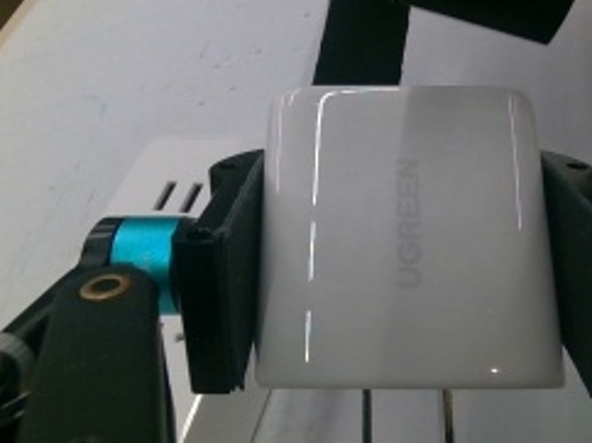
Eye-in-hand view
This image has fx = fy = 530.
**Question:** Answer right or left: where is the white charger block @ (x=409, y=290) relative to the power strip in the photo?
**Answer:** Right.

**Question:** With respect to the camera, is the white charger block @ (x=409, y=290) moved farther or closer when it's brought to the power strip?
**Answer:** Farther.

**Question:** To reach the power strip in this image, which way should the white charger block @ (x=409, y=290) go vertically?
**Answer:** Up.

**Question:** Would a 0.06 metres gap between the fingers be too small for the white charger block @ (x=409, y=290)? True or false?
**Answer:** False.

